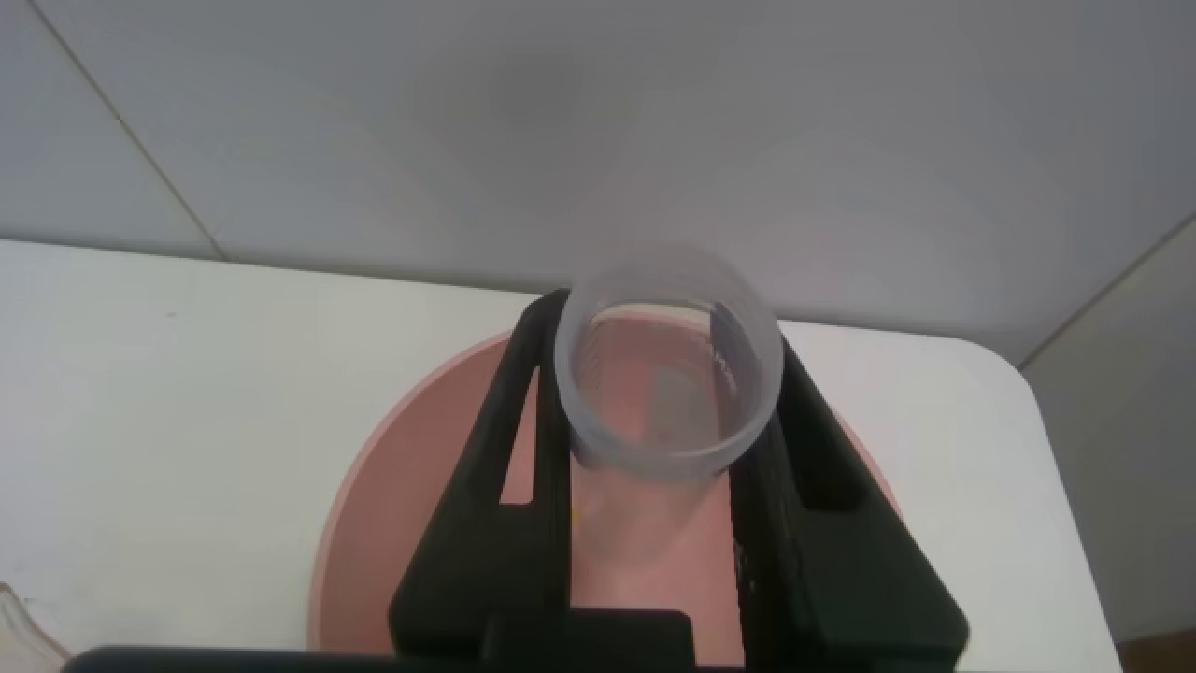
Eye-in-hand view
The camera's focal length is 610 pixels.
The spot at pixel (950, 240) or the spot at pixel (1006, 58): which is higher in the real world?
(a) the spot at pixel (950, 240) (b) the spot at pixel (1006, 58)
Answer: (b) the spot at pixel (1006, 58)
